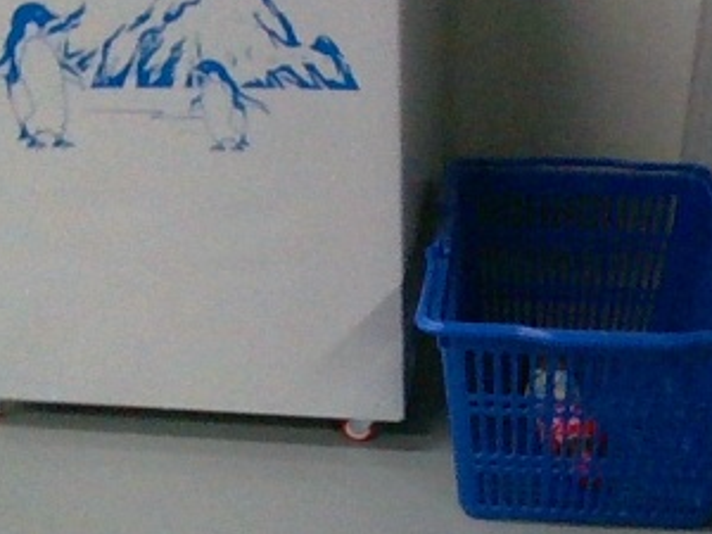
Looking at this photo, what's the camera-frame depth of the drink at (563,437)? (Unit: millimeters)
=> around 875 millimeters
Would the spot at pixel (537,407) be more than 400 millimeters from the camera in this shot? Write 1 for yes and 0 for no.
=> 1
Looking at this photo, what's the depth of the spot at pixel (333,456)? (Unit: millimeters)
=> around 1028 millimeters
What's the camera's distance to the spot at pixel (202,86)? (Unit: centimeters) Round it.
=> around 87 centimeters
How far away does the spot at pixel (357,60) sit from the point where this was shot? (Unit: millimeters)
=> around 838 millimeters
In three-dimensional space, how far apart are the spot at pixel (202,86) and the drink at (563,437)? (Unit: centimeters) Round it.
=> around 46 centimeters
